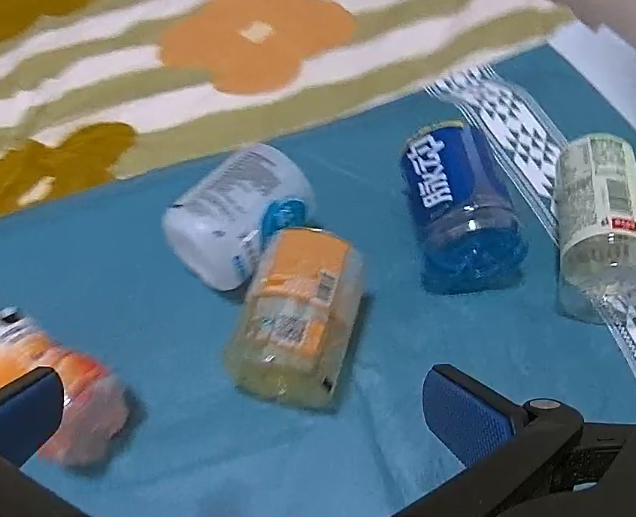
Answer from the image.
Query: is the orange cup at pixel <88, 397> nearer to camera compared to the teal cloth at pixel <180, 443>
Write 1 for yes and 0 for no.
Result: 1
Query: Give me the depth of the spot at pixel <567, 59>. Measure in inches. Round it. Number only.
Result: 19
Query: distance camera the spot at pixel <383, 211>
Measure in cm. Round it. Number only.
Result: 38
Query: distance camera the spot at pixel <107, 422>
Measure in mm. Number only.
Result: 272
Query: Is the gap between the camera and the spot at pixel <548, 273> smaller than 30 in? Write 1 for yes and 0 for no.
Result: 1
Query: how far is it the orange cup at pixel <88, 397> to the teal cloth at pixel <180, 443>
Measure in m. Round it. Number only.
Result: 0.06
